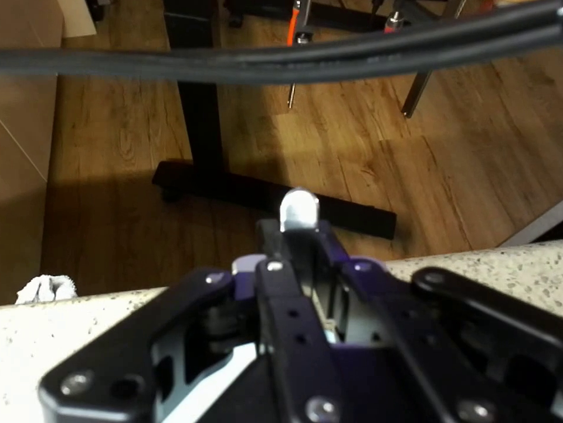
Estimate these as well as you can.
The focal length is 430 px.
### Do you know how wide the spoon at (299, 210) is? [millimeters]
15 mm

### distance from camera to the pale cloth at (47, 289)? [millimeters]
346 mm

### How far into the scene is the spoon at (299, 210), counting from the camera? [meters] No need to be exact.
0.16 m

